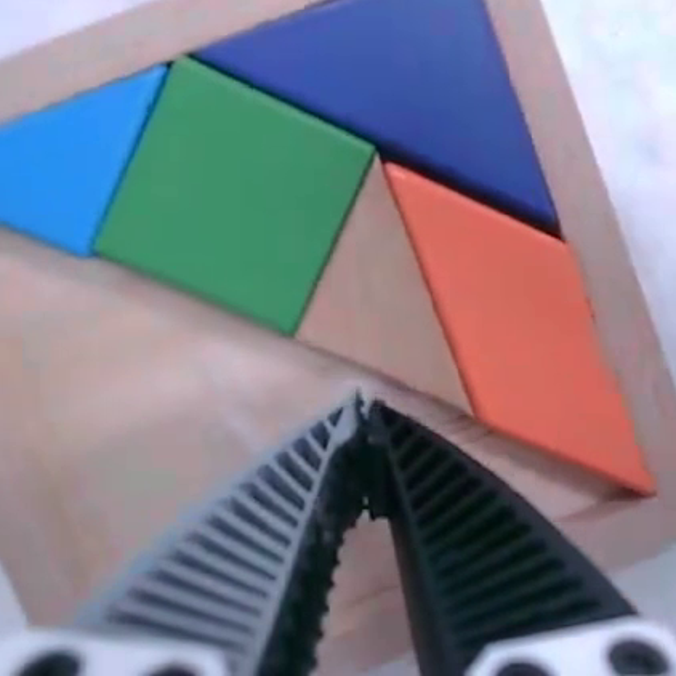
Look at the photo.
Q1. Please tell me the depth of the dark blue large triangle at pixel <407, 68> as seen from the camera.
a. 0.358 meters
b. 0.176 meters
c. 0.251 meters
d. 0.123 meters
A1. d

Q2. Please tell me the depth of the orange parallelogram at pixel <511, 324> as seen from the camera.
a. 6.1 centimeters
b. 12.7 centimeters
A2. b

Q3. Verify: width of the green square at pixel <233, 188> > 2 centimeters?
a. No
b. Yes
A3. b

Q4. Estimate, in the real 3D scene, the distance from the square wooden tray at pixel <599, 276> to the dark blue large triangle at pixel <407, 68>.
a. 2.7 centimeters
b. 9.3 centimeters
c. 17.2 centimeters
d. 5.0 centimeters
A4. d

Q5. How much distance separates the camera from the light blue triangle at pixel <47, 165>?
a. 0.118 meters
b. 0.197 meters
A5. a

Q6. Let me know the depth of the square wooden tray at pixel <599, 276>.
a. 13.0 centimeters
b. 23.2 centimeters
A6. a

